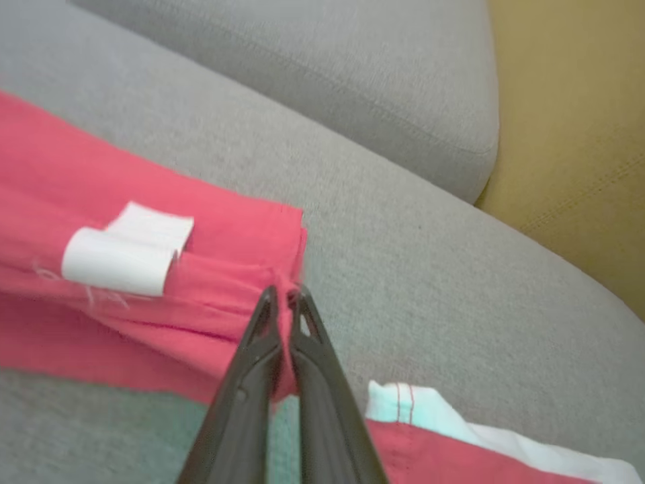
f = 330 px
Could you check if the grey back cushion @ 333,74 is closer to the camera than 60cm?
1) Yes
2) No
1
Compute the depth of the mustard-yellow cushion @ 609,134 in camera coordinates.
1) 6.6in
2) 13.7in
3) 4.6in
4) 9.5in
2
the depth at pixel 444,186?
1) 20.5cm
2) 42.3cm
2
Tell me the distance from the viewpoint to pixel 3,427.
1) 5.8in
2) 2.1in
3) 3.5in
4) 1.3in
3
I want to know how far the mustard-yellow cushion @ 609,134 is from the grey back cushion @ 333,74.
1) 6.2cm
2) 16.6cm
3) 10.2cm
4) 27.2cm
4
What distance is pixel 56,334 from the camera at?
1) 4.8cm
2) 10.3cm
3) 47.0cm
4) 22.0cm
2
